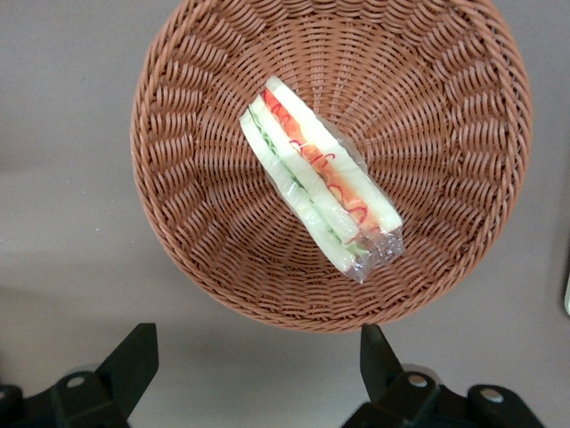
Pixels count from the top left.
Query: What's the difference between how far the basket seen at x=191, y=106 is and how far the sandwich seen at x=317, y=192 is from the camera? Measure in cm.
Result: About 7.0 cm further away.
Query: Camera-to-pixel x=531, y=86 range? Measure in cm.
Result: Depth: 28.1 cm.
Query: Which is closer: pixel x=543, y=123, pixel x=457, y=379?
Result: Pixel x=543, y=123 is closer.
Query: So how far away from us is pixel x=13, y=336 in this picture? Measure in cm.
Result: Roughly 38.9 cm.
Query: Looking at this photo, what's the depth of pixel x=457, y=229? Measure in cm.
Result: Depth: 28.5 cm.
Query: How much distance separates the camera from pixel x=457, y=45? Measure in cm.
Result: 24.0 cm, roughly.
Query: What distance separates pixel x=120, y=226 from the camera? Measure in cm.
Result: Pixel x=120, y=226 sits about 33.9 cm away.
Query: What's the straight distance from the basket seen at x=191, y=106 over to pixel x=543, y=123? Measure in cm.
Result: Just about 29.5 cm.
